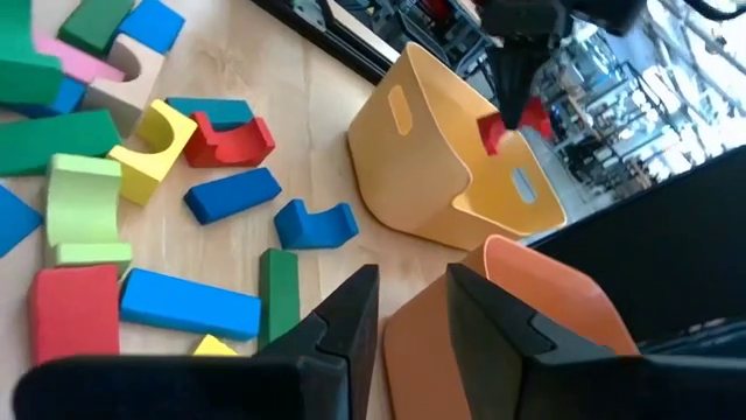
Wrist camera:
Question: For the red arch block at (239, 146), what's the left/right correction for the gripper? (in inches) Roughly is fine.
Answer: Left: 5 in

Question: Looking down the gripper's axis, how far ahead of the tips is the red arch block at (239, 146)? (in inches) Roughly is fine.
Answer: Approx. 8 in

